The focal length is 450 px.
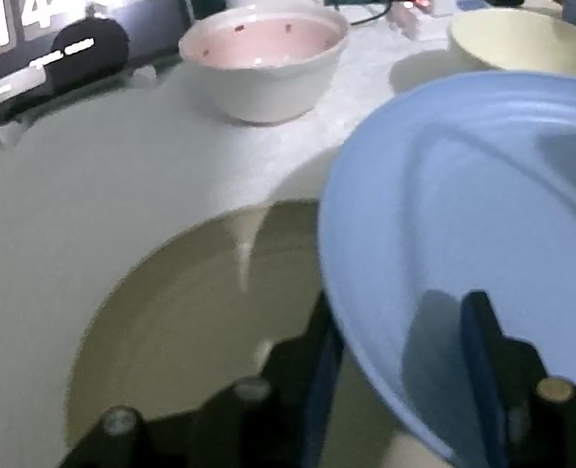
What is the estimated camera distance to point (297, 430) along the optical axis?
7.6 centimetres

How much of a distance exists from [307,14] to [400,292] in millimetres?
268

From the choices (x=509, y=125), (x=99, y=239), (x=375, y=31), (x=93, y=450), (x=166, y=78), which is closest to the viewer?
(x=93, y=450)

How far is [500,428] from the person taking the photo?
6.9 centimetres

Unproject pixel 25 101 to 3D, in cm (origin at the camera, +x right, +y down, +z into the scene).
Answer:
(-23.0, -10.1, 32.5)

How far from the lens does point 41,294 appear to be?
222mm

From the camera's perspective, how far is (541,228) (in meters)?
0.143

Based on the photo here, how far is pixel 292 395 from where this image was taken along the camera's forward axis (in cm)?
8.3

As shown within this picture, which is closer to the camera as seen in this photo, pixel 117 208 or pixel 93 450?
pixel 93 450

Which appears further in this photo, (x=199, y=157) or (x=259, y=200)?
(x=199, y=157)

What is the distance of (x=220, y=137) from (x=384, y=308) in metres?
0.211

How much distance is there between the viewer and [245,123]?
0.307 m

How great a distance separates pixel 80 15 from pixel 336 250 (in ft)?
1.108

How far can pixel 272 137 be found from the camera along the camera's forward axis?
29.4 centimetres

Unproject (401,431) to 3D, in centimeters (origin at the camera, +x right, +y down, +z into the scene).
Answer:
(3.9, 7.6, 15.6)

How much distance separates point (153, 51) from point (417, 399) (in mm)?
354

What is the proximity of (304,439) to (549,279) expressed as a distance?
101 mm

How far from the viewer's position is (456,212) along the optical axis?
14.8 cm

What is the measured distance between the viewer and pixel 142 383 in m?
0.179

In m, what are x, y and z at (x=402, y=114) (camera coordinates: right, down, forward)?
(0.043, -0.045, 0.164)

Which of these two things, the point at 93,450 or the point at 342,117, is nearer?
the point at 93,450

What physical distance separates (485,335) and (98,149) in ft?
0.959

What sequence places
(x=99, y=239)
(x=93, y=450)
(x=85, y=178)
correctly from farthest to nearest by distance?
(x=85, y=178)
(x=99, y=239)
(x=93, y=450)
